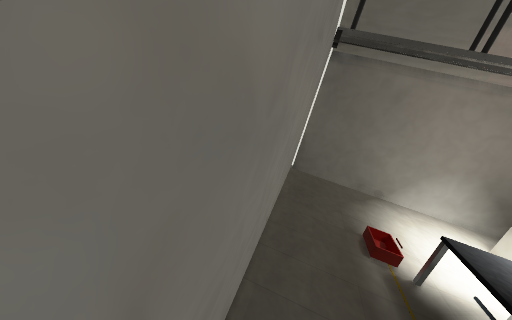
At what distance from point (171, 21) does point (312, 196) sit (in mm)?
4631

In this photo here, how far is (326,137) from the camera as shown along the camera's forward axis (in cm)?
547.0

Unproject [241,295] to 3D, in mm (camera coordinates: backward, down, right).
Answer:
(-1937, 1368, -146)

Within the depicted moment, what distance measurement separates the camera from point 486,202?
15.632ft

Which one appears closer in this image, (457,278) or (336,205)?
(457,278)

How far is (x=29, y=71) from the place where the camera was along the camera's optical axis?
9.9 cm

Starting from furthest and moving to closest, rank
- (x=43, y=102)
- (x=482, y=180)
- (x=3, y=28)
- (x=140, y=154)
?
1. (x=482, y=180)
2. (x=140, y=154)
3. (x=43, y=102)
4. (x=3, y=28)

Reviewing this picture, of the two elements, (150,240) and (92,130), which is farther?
(150,240)

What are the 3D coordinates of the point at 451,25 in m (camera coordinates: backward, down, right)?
(-2.539, -1.781, 2.588)

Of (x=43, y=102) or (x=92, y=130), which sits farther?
(x=92, y=130)

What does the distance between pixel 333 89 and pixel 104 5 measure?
572.6 centimetres

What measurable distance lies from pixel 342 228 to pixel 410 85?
152.49 inches

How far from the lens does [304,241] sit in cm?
294.0

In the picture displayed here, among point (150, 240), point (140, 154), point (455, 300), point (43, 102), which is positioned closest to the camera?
point (43, 102)

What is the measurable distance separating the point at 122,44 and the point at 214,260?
62.6 cm

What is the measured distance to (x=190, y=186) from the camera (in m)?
0.302

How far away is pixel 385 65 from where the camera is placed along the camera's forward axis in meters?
4.659

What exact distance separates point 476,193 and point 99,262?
23.992 ft

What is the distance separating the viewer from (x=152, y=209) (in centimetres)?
23.1

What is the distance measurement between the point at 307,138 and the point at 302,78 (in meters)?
4.565

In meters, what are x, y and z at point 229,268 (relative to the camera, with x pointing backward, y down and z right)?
(-0.972, 0.550, -0.134)

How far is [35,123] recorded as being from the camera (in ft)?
0.353

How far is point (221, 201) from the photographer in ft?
1.569
